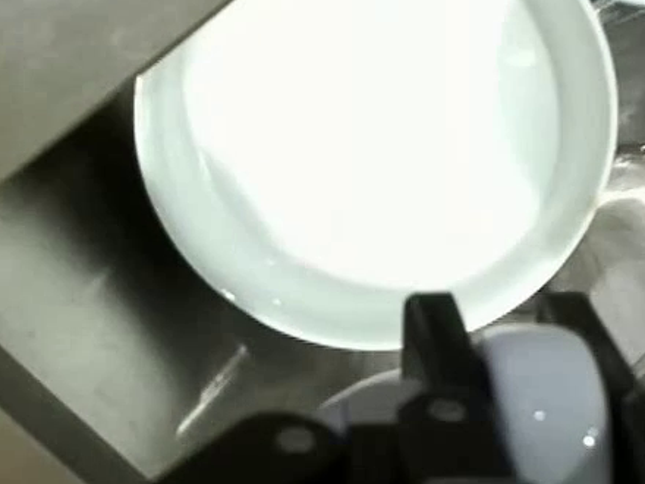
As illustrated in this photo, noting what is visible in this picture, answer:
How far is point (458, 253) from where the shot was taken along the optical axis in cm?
38.8

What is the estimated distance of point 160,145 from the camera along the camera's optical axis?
0.37m

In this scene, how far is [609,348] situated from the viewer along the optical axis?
0.15 metres

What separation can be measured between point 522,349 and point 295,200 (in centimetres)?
24.3

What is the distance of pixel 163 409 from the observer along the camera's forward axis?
36.9cm

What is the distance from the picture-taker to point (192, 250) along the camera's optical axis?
1.243ft

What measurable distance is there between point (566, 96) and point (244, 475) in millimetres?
276

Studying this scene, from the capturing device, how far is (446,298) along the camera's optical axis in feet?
0.54

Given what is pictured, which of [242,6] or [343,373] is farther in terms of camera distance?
[343,373]

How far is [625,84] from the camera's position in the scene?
1.459 feet

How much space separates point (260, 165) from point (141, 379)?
8.5cm

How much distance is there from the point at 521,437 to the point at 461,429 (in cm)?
1.2

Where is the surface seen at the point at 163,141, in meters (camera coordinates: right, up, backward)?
(-0.054, 0.034, -0.368)

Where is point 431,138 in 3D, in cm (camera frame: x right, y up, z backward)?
(3.8, 3.6, -37.6)

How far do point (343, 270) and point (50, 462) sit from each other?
0.14m

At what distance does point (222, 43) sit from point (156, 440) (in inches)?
5.20

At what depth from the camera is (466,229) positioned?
0.39m

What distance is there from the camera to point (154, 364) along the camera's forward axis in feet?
1.25

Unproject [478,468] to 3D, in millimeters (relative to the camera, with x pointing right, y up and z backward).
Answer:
(17, -24, -115)
